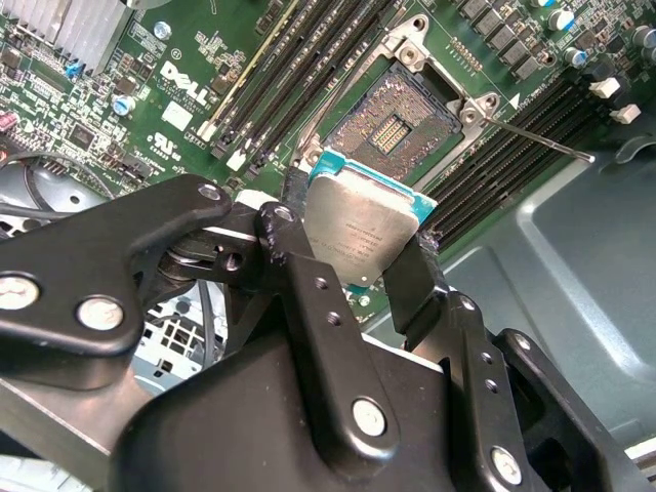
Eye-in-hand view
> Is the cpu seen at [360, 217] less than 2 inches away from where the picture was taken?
no
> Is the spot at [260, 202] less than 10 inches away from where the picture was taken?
yes
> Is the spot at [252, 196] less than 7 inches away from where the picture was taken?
yes
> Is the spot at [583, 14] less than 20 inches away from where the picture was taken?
yes
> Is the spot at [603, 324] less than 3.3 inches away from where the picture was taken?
no
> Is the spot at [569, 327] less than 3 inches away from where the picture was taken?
no
